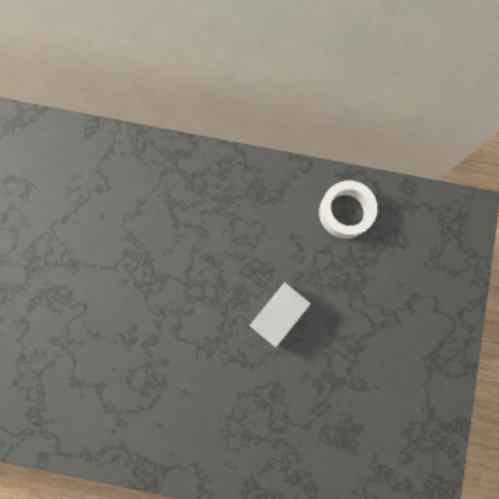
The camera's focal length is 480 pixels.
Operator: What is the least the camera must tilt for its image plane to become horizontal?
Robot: About 8°.
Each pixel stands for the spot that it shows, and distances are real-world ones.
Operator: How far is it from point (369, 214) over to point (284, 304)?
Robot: About 24.7 cm.
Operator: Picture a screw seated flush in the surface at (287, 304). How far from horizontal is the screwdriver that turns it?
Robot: About 90°.
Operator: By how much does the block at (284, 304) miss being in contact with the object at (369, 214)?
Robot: About 14.5 cm.
